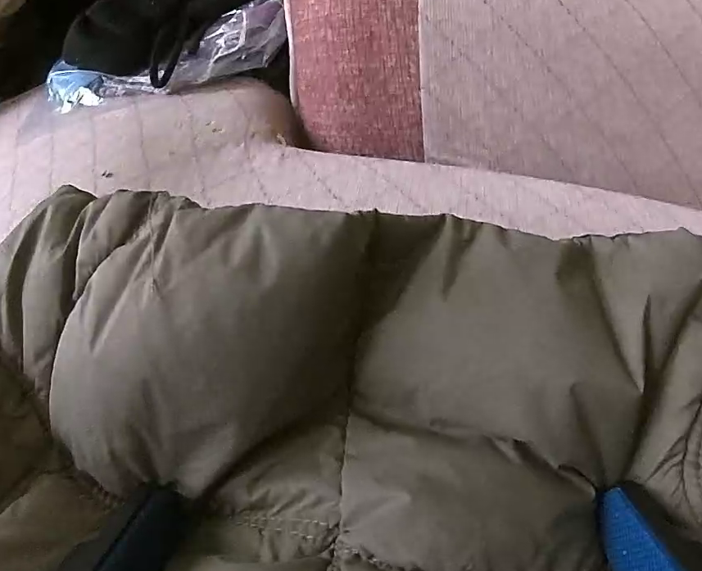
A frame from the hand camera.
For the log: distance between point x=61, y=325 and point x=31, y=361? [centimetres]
1.6
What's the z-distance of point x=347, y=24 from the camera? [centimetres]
29.4
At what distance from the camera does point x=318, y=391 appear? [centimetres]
11.2
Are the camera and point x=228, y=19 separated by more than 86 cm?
no
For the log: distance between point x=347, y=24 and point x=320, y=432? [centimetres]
27.3
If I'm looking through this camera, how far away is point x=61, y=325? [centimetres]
12.2
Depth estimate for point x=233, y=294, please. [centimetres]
10.7
